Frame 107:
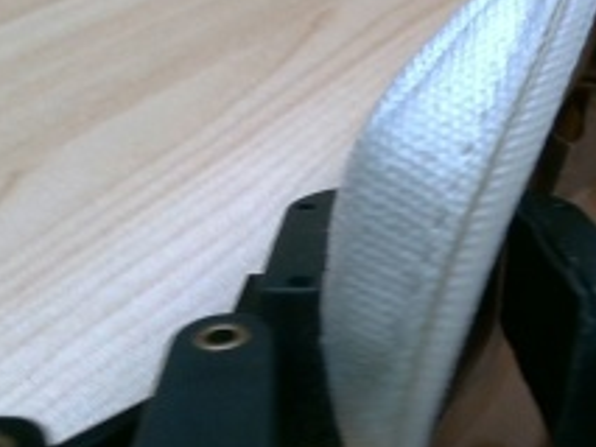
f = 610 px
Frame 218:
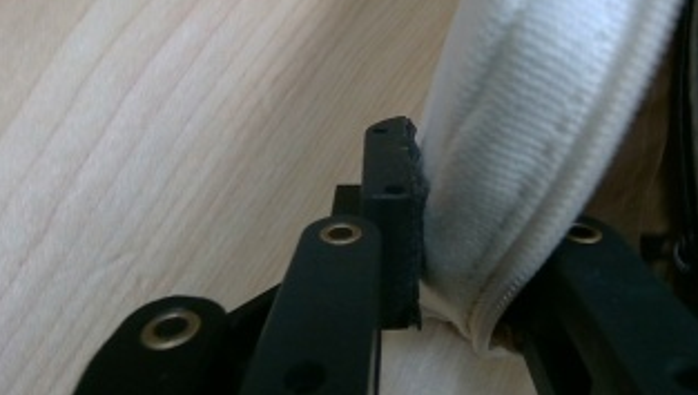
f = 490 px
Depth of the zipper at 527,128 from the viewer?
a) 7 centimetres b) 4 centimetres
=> a
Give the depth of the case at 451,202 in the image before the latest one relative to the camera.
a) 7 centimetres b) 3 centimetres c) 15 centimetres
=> a
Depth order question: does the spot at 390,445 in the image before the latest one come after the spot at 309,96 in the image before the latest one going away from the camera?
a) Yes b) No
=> b
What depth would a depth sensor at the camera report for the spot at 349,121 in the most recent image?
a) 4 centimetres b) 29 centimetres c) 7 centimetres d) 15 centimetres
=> d
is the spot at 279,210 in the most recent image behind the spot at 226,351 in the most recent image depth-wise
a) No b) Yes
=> b
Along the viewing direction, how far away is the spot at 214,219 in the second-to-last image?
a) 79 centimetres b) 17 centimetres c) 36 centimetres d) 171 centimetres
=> b
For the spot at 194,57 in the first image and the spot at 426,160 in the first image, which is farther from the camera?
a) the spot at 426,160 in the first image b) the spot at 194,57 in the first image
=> b
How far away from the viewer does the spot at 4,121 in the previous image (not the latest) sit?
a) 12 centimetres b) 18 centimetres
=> b
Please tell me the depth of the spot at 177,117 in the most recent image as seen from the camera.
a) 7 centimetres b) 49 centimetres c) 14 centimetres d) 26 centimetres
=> c
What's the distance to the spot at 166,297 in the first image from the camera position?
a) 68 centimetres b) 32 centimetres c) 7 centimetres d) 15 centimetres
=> d
